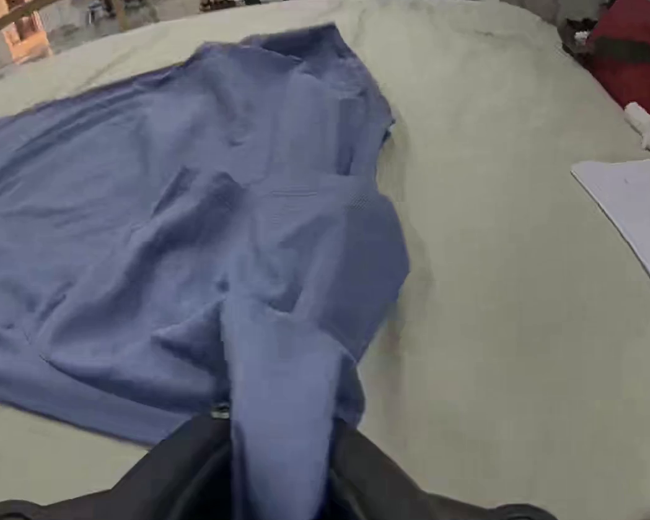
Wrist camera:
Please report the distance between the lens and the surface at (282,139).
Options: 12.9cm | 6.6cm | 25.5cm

25.5cm

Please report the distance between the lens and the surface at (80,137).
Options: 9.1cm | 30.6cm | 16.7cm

30.6cm

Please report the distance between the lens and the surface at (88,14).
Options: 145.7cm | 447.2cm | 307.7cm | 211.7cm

447.2cm

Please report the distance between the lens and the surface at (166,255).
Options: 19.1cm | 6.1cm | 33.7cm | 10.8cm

19.1cm

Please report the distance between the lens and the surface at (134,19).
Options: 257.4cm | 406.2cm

406.2cm

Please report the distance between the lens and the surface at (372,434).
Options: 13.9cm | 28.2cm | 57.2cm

13.9cm

